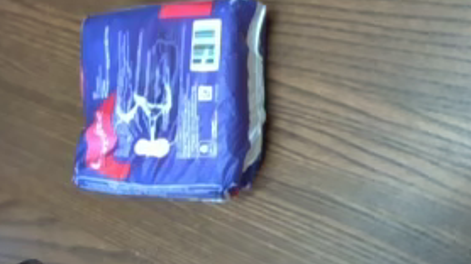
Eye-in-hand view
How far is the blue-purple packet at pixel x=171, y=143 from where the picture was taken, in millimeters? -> around 337 millimeters
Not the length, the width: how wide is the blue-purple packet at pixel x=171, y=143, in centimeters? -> around 12.2 centimeters
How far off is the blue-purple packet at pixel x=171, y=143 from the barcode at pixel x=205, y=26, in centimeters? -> around 7.5 centimeters
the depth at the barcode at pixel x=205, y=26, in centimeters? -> around 34.3 centimeters
